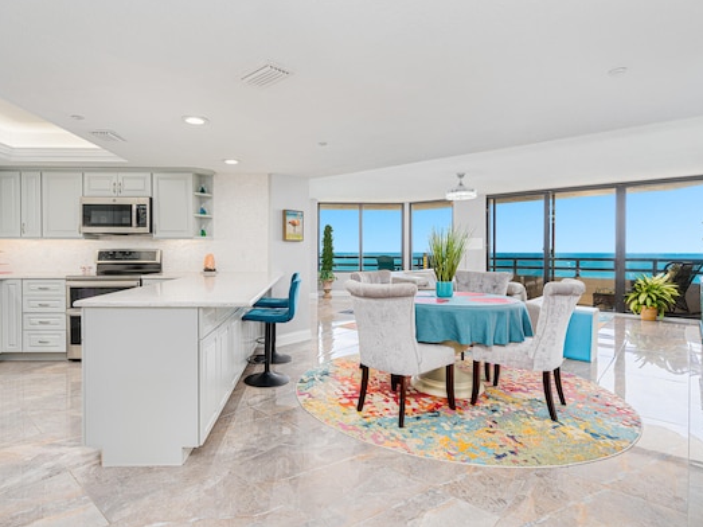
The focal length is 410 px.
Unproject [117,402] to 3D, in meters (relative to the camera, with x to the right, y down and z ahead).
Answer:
(-1.34, 0.79, 2.26)

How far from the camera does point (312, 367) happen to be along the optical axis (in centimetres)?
423

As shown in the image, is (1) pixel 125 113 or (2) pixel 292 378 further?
(2) pixel 292 378

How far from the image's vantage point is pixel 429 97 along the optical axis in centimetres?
275

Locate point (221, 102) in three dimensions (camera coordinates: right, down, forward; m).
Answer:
(-0.88, -1.08, 2.74)

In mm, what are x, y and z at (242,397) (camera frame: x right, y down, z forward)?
(-902, 1099, 3325)

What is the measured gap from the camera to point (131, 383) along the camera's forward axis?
7.41ft

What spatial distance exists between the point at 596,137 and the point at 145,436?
5.18 m

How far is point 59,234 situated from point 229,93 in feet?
11.1

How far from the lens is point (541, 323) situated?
3.03 meters

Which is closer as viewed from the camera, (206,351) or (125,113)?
(206,351)

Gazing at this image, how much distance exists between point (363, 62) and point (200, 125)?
1.59 meters

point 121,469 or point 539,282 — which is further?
point 539,282

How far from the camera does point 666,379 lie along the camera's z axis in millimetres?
4027

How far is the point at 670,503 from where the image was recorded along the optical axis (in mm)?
2067

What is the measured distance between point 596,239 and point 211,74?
808 centimetres

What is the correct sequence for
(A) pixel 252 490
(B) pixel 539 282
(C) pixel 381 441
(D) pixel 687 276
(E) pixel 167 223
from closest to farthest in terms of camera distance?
(A) pixel 252 490 < (C) pixel 381 441 < (E) pixel 167 223 < (D) pixel 687 276 < (B) pixel 539 282

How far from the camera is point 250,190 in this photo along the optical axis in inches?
204

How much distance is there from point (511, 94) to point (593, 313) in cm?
295

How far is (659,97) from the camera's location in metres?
2.83

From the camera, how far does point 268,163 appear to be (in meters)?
4.56

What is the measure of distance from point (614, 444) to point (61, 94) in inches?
161

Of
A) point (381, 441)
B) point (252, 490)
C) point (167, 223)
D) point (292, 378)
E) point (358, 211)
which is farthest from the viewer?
point (358, 211)
